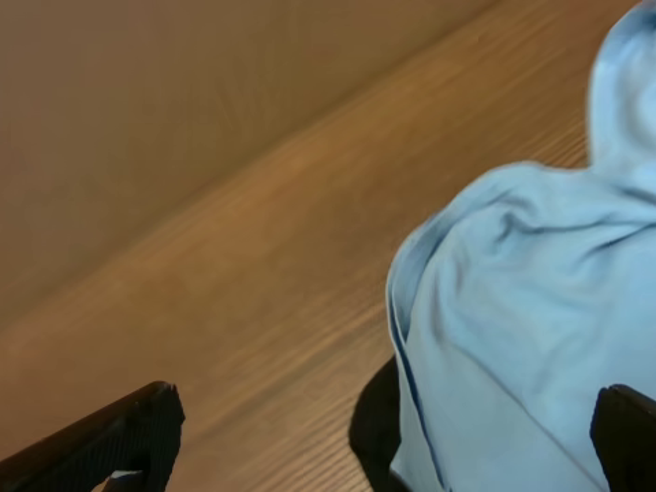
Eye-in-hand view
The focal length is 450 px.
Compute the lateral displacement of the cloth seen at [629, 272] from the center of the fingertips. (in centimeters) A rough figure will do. 12 centimeters to the right
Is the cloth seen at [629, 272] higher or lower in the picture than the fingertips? higher
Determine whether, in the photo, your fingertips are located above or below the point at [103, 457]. above
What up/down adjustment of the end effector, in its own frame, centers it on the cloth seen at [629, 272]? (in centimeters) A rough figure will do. 3 centimeters down
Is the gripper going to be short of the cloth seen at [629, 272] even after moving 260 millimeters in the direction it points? no
